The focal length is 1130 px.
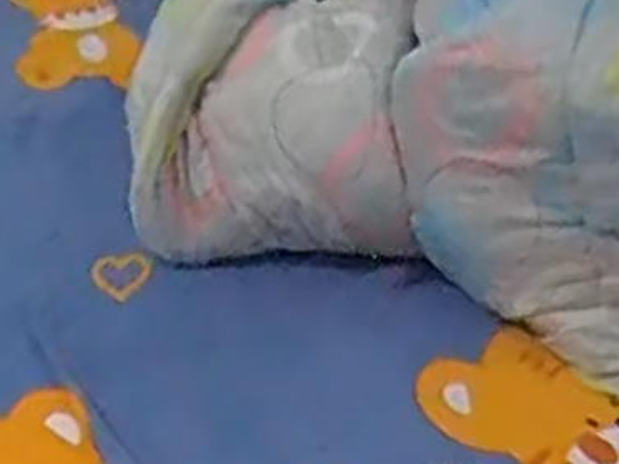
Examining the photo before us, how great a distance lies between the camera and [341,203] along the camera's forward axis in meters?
1.072

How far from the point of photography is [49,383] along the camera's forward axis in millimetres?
993

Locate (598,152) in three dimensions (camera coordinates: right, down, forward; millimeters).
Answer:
(233, -65, 901)

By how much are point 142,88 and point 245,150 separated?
0.384 ft

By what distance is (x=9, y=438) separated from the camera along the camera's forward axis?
36.79 inches

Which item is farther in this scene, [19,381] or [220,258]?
[220,258]

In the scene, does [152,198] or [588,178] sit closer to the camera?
[588,178]

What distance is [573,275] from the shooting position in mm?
973

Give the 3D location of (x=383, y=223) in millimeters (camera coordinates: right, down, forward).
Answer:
(70, -8, 1066)

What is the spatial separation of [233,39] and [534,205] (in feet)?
1.132

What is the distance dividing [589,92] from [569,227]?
0.118 meters

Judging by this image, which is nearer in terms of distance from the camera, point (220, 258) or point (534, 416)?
point (534, 416)

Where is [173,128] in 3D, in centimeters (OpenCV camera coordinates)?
(-12.9, -9.8, 110.7)

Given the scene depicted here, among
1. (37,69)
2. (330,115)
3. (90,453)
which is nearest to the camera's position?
(90,453)

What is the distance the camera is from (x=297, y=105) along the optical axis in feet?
3.516

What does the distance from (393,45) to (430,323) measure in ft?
0.890

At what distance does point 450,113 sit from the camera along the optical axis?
968 millimetres

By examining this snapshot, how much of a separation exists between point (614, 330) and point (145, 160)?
474mm

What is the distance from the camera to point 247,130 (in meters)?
1.081

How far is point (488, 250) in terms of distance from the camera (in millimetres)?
1007

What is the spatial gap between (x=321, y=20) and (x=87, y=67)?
49.4 cm

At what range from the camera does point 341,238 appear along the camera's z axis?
1.090 metres

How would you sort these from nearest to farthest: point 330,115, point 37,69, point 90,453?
point 90,453 < point 330,115 < point 37,69
